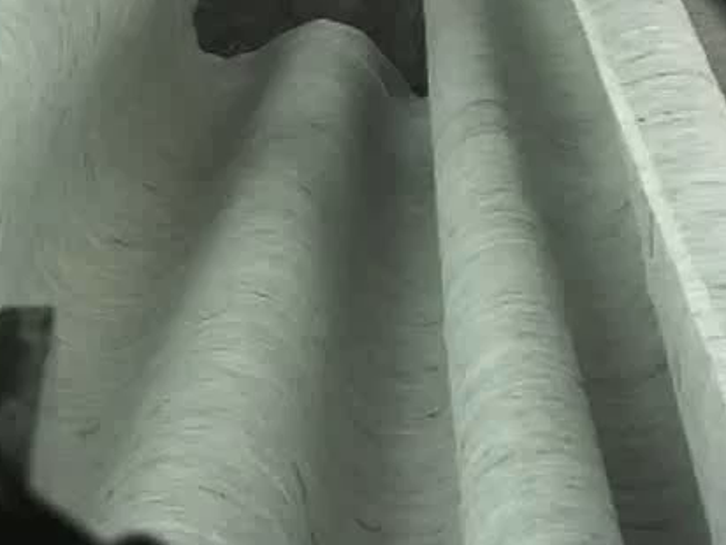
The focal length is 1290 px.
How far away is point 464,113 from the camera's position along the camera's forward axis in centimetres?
80.4

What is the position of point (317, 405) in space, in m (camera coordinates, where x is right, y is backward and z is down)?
(-0.025, -0.665, 0.067)

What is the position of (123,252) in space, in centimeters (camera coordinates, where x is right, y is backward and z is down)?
(-16.4, -87.0, -1.3)

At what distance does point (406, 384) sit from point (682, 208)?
13.03 inches

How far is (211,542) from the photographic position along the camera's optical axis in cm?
49.9

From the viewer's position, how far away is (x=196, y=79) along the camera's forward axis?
1231 mm

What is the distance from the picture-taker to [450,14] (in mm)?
1044

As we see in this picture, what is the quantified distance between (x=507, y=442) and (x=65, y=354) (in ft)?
1.158

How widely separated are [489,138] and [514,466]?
0.332 meters

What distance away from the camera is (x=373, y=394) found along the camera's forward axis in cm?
76.3

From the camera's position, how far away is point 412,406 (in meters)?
0.765

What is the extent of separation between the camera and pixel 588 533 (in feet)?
1.381

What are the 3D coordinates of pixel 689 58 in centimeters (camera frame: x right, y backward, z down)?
(14.0, -59.2, -9.5)

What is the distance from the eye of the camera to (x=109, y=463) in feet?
2.002

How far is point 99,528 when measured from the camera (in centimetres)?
54.4
